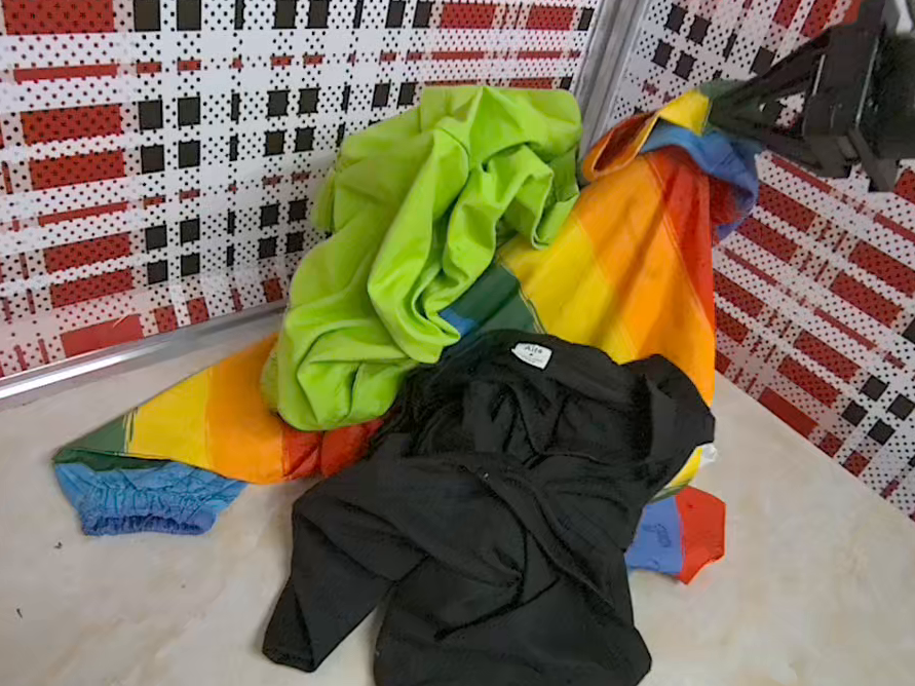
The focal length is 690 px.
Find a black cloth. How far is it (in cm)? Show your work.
Location: (479, 523)
Edges: (375, 438), (642, 640)
Size in pixels = sqrt((642 - 375)^2 + (640 - 438)^2) = 335 px
Actual size ≈ 22.3 cm
Depth = focal length * actual size / size in pixels = 690 * 22.3 / 335 = 45.9 cm
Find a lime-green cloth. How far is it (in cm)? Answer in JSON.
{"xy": [458, 176], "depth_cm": 46.0}
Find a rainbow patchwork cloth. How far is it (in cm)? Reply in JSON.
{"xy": [616, 288], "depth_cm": 48.5}
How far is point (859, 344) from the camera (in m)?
0.694
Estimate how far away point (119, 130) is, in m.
0.516
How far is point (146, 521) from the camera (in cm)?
47.4
